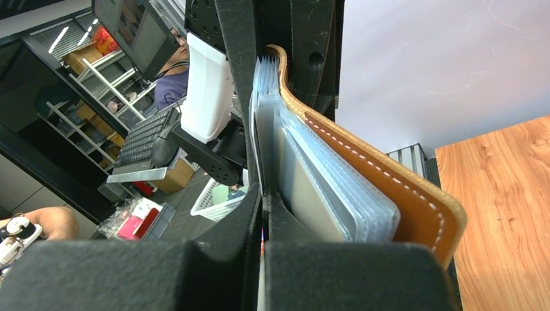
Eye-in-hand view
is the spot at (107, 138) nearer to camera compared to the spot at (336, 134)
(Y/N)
N

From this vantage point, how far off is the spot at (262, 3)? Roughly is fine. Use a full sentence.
From where the picture was taken, the spot at (262, 3) is about 0.16 m away.

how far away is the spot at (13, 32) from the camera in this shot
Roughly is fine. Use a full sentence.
Measured from the camera, the spot at (13, 32) is 3.46 m away.

